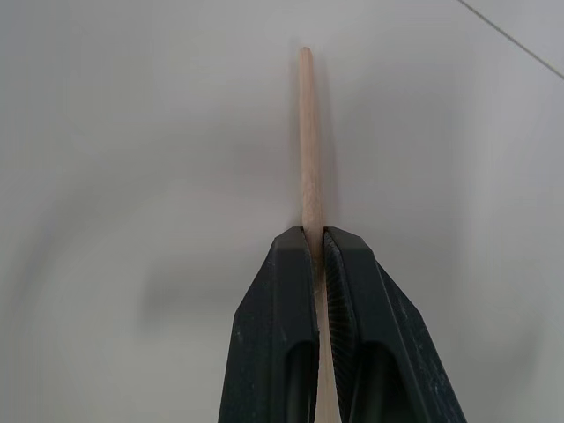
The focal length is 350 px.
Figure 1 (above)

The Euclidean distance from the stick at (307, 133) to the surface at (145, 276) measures 6.1 centimetres.
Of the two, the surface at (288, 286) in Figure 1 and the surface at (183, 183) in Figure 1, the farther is the surface at (183, 183) in Figure 1.
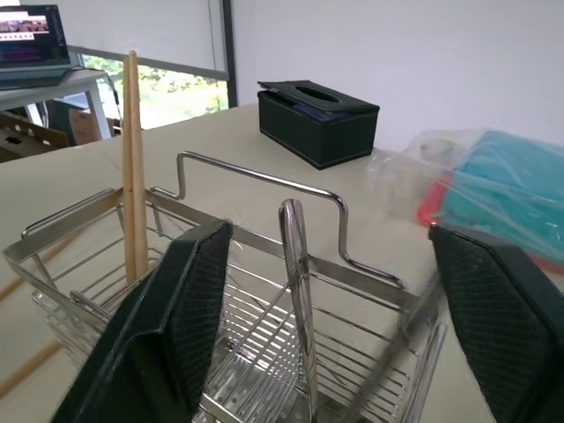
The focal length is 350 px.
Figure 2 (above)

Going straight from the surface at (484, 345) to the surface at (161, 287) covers 6.7 centimetres.
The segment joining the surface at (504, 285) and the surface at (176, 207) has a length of 18.2 centimetres.
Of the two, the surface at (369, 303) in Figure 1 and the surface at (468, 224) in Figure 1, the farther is the surface at (468, 224) in Figure 1.
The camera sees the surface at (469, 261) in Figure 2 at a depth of 7.8 centimetres.
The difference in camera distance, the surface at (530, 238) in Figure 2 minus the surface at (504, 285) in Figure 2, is 28.9 centimetres.
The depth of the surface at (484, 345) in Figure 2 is 7.2 centimetres.
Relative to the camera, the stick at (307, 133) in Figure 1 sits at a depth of 10.3 centimetres.
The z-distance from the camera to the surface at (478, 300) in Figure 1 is 10.6 centimetres.
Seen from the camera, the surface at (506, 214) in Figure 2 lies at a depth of 36.0 centimetres.
